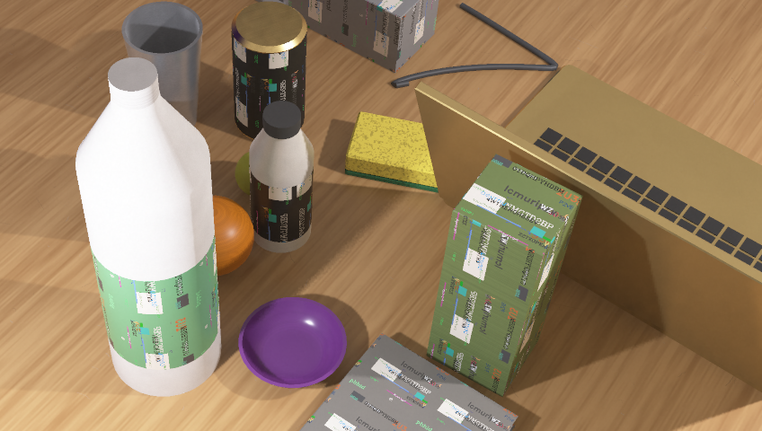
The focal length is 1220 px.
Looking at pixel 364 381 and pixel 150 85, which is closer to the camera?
pixel 150 85

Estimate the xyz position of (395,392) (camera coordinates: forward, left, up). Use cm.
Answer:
(95.9, -1.2, -14.0)

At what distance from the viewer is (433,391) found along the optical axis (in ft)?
3.155

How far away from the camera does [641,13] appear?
1291mm

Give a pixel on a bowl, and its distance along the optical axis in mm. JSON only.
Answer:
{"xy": [292, 342], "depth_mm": 996}

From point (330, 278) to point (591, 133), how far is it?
0.985ft

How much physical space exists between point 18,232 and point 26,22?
0.268 meters

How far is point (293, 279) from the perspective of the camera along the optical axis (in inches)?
40.97

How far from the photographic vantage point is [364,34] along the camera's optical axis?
3.925 feet

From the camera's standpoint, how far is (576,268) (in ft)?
3.386

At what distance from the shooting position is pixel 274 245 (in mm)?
1050

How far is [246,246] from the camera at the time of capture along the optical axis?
101.0cm

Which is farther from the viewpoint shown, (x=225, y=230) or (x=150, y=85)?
(x=225, y=230)

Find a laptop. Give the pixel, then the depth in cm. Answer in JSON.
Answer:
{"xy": [619, 228], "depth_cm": 89.4}

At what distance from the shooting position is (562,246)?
89.4 centimetres

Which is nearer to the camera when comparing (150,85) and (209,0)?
(150,85)

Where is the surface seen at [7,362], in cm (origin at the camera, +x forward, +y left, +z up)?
(97.0, 29.8, -11.7)

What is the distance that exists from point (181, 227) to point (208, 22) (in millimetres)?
474

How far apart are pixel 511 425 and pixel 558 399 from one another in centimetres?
5.7
